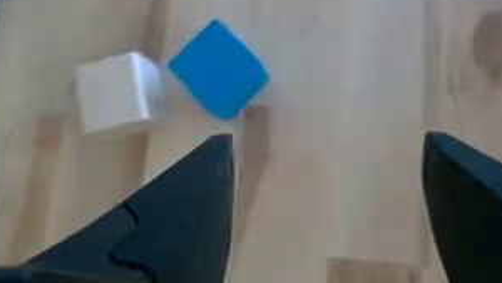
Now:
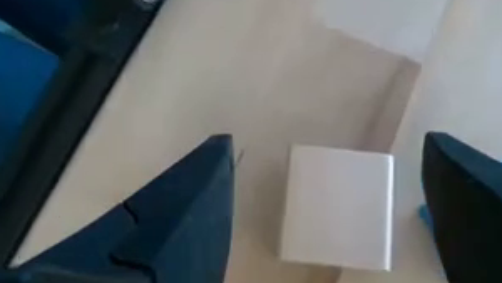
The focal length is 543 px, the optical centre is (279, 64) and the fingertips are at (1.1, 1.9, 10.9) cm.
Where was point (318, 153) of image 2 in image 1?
[92, 65]
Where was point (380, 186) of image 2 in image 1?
[131, 71]
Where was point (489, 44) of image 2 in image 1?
out of view
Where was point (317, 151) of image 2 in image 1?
[91, 64]
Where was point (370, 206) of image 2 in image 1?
[127, 85]
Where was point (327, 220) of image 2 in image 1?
[104, 101]
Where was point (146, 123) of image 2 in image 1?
[9, 92]
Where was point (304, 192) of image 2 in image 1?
[89, 90]
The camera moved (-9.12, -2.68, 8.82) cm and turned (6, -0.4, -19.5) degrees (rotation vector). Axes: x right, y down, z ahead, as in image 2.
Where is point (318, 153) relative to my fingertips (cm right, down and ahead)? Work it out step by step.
In image 1: (92, 65)
Lens distortion: small
With the camera's turn undone = (92, 65) rotated by (-6, 0.4, 19.5) degrees = (97, 59)
Parallax in x = 97 − 318 = -221 px
Pixels from centre = 97 − 279 = -182 px
Depth = (focal length × move right − pixels from centre × move ahead) / parallax = (543 × (-9.12) − (-182) × 8.82) / (-221) = (-4952.16 − (-1605.24)) / (-221) = -3346.92 / (-221) = 15.1 cm
Right of the camera = (x − centre x) × depth / focal length = (318 − 279) × 15.1 / 543 = 1.1 cm
Down from the camera = (y − centre y) × depth / focal length = (153 − 64) × 15.1 / 543 = 2.5 cm
From the fingertips = (right, down, depth) − fingertips = (1.1, 2.5, 15.1) − (1.1, 1.9, 10.9) = (0.0, 0.6, 4.2) cm
Between the fingers? no
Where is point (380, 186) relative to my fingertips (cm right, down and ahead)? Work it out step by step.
In image 1: (131, 71)
Lens distortion: small
With the camera's turn undone = (131, 71) rotated by (-6, 0.4, 19.5) degrees = (131, 78)
Parallax in x = 131 − 380 = -249 px
Pixels from centre = 131 − 279 = -148 px
Depth = (focal length × move right − pixels from centre × move ahead) / parallax = (543 × (-9.12) − (-148) × 8.82) / (-249) = (-4952.16 − (-1305.36)) / (-249) = -3646.8 / (-249) = 14.6 cm
Right of the camera = (x − centre x) × depth / focal length = (380 − 279) × 14.6 / 543 = 2.7 cm
Down from the camera = (y − centre y) × depth / focal length = (186 − 64) × 14.6 / 543 = 3.3 cm
From the fingertips = (right, down, depth) − fingertips = (2.7, 3.3, 14.6) − (1.1, 1.9, 10.9) = (1.6, 1.4, 3.7) cm
Between the fingers? no
